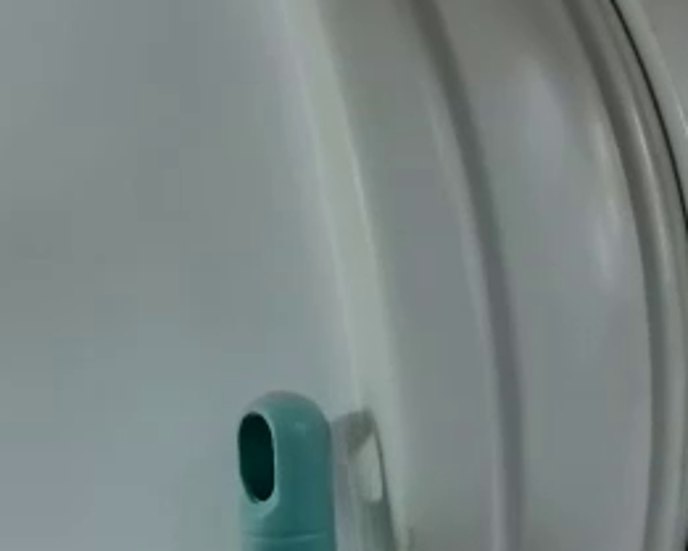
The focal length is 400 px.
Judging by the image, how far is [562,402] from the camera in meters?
0.099

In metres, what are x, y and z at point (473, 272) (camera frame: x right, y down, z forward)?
(0.032, -0.002, 0.102)

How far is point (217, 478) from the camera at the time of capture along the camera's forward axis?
0.102 metres

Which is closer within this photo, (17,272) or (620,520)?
(620,520)

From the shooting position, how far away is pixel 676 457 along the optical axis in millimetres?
101

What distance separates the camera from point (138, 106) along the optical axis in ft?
0.414

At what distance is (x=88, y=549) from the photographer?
9.5 cm

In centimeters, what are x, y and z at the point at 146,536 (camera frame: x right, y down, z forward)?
(-6.4, 7.9, 9.7)

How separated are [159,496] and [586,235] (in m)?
0.147

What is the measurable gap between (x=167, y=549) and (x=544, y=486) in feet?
0.386

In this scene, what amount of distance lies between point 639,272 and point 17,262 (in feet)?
0.642

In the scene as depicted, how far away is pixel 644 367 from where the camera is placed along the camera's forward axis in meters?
0.104

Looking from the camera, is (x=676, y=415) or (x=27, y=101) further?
(x=27, y=101)

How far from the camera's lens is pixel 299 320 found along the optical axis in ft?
0.367

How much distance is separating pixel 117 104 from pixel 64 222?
1.69 inches

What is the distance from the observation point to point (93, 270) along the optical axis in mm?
115

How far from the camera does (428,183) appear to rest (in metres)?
0.104

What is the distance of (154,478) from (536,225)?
13.1 cm

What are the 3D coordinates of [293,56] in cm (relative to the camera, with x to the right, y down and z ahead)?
(-1.3, -6.5, 12.1)

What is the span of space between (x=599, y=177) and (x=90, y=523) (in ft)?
0.627
